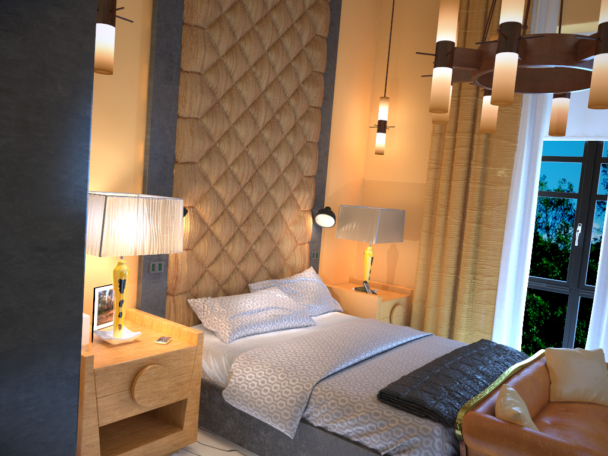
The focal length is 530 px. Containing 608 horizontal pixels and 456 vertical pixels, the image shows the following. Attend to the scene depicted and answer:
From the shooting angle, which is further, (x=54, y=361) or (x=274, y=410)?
(x=274, y=410)

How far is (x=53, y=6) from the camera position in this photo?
61.4 inches

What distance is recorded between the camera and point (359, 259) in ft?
17.7

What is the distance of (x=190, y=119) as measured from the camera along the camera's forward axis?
3450 millimetres

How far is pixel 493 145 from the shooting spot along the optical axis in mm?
4372

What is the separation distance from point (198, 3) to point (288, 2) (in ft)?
3.06

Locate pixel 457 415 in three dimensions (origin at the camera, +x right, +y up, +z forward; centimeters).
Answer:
(69, -79, 236)

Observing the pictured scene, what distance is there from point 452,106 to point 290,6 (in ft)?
5.24

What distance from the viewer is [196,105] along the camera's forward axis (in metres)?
3.46

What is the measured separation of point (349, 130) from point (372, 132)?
0.33 m

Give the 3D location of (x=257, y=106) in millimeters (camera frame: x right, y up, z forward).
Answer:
(-346, 982, 3902)

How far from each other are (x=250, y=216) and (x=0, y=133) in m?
2.56

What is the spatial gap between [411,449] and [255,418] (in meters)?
0.94

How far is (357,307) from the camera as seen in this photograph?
4589mm

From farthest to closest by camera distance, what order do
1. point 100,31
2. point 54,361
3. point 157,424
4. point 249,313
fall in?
point 249,313 > point 157,424 > point 100,31 > point 54,361

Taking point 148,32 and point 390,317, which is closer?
point 148,32

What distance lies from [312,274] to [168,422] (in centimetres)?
185

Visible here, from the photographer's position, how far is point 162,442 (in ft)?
9.20

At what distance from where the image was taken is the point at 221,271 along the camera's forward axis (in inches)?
150

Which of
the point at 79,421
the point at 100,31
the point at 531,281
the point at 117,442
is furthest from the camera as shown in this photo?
the point at 531,281

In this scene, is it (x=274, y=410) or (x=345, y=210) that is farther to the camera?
(x=345, y=210)

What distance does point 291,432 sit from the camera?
8.76 feet

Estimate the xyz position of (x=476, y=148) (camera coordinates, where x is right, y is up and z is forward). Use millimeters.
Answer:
(1449, 764, 4421)
